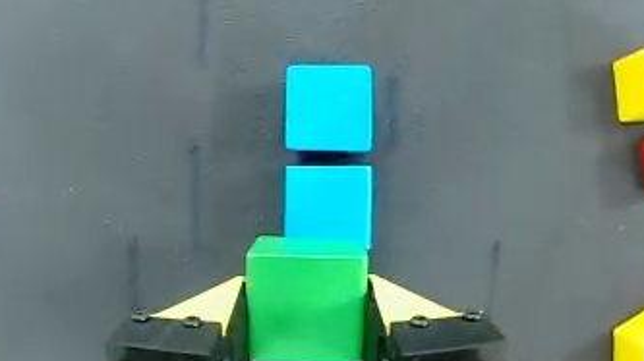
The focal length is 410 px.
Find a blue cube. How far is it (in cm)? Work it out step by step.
Location: (327, 95)
Edge pixels: (287, 108), (372, 108)
Apparent size = 372 - 287 = 85 px
Actual size ≈ 3.0 cm
Depth = focal length × actual size / apparent size = 410 × 3.0 / 85 = 14.5 cm
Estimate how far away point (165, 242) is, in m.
0.172
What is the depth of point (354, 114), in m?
0.140
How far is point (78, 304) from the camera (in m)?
0.173
